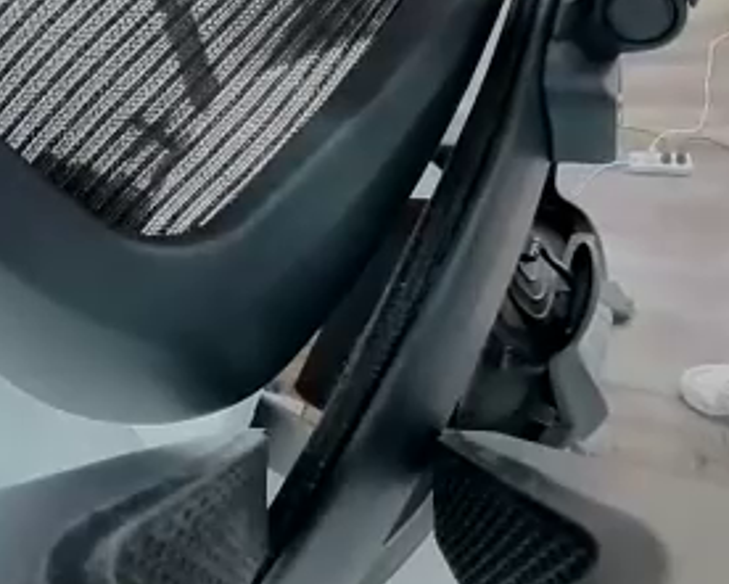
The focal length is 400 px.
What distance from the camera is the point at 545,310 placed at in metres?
0.359

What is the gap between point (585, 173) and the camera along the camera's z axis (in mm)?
1126

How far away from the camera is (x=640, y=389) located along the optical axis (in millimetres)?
826

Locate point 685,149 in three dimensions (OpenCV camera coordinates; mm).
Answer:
(965, -396, 958)

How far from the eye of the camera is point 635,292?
36.16 inches

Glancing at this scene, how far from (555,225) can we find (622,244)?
83.5 centimetres

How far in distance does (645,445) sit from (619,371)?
7.19 inches

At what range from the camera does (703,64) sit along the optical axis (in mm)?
986

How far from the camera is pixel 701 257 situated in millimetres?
848

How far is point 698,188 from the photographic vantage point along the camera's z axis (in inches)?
35.52

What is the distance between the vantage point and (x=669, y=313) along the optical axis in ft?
2.788

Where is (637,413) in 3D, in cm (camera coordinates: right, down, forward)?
(61.9, 29.1, 80.8)

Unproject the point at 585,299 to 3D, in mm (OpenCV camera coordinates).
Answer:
(198, 11, 335)

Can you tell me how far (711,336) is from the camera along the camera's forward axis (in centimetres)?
77.3
